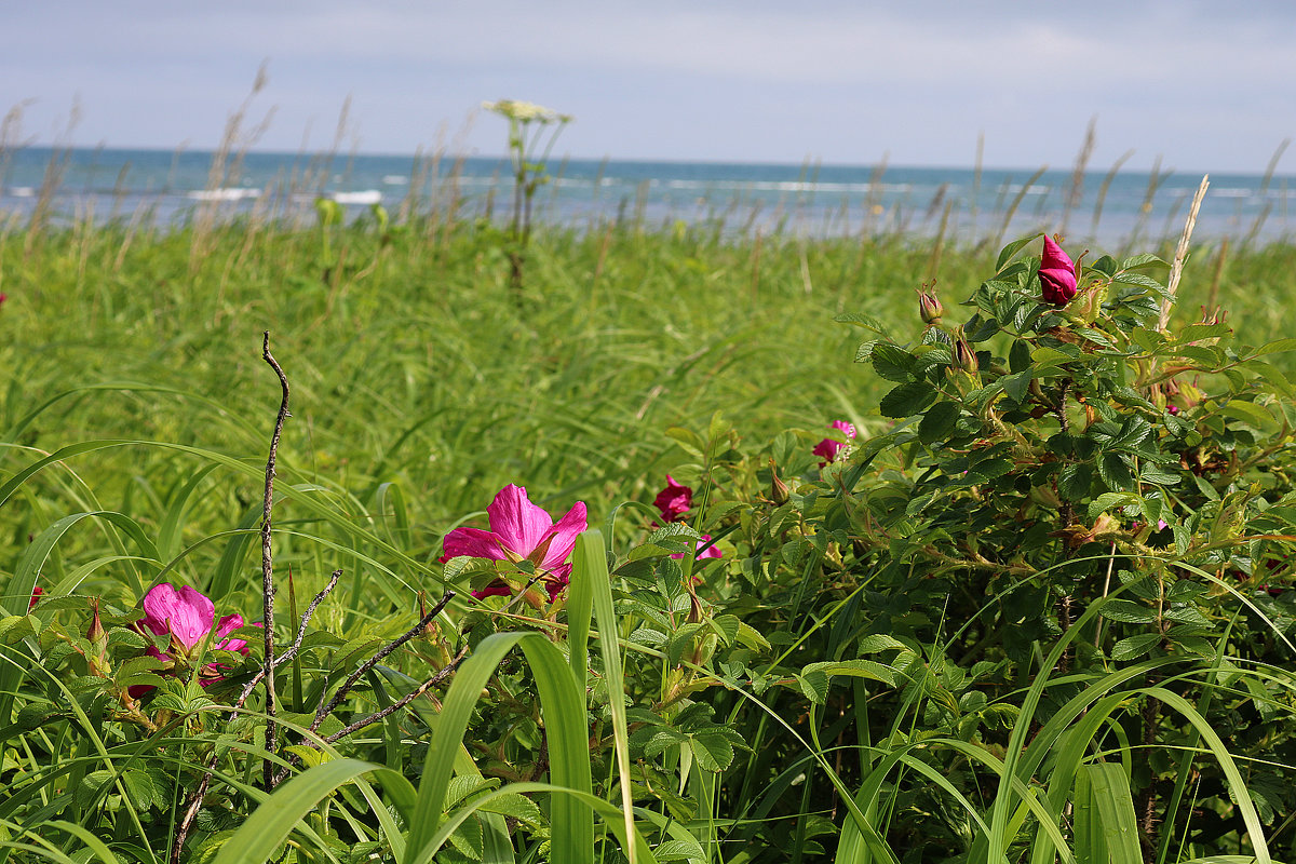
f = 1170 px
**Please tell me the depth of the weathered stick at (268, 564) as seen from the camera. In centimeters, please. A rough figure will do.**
59 cm

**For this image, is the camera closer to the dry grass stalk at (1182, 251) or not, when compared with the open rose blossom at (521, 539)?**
no

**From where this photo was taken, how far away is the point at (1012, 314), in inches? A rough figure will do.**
27 in

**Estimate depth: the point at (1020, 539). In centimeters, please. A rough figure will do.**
72 cm

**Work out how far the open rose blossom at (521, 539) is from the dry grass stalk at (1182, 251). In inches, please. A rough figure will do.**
19 in

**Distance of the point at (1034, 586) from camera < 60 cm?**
no

